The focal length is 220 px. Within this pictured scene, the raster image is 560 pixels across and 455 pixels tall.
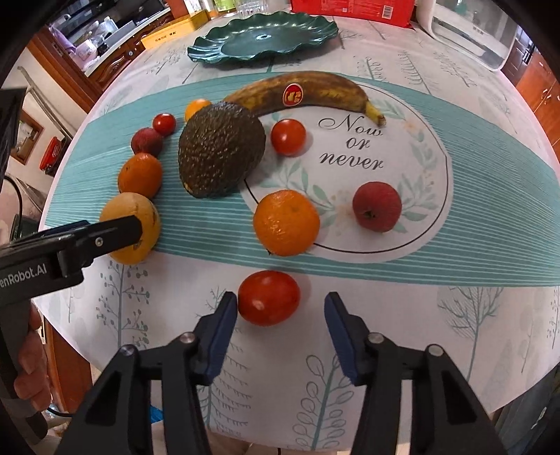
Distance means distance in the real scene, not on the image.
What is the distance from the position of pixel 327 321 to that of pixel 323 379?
0.159 feet

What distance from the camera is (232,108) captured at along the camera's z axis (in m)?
0.12

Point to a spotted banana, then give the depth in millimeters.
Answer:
(307,93), 157 millimeters

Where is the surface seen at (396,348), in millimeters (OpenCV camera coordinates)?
(44, 41, 65)

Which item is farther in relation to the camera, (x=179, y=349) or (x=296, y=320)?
(x=296, y=320)

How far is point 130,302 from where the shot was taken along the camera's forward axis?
14.9cm

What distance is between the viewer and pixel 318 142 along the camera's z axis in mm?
165

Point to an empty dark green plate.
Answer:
(261, 37)

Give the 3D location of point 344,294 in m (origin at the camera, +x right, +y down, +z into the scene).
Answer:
(0.042, 0.036, 0.134)

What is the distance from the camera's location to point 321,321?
0.430ft

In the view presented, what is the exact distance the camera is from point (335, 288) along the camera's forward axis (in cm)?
13.6

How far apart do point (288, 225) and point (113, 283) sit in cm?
17.5

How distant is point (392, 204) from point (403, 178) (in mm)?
55

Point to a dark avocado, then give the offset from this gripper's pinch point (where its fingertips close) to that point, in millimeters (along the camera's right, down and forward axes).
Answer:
(221,148), offset (-36, -91, -14)

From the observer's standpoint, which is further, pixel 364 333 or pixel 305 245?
pixel 305 245

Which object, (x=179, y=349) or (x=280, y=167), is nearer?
(x=179, y=349)

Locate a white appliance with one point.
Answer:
(468, 31)

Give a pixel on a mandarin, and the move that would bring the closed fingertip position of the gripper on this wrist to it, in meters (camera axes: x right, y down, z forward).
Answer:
(286,221), offset (0.002, -0.047, -0.013)

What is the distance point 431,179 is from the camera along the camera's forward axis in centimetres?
14.6

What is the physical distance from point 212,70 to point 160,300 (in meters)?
0.30

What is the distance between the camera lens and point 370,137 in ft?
0.53

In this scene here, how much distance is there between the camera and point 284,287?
117 mm

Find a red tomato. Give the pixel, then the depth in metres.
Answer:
[269, 298], 0.114 metres
